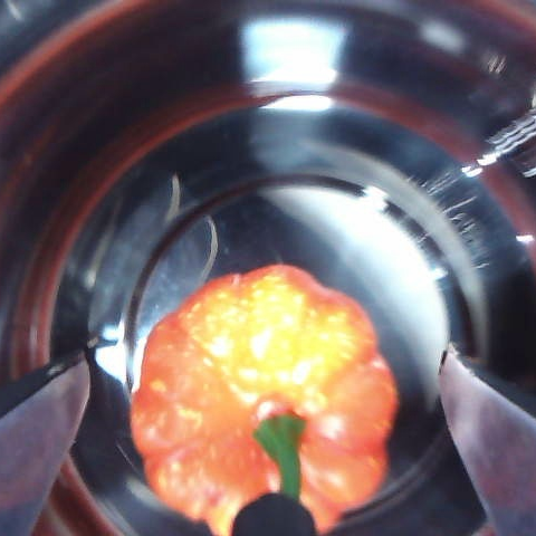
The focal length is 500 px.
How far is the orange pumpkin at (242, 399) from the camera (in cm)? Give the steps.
Actual size ≈ 7.2 cm
Opposite edges: (132, 406), (395, 391)
Size in the image = √((395 − 132)² + (406 − 391)²) = 263 px
Distance from the camera = focal length × actual size ÷ size in the image = 500 × 7.2 ÷ 263 = 13.7 cm
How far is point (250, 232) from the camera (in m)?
0.218
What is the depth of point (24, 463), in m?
0.096
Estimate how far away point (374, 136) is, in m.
0.192
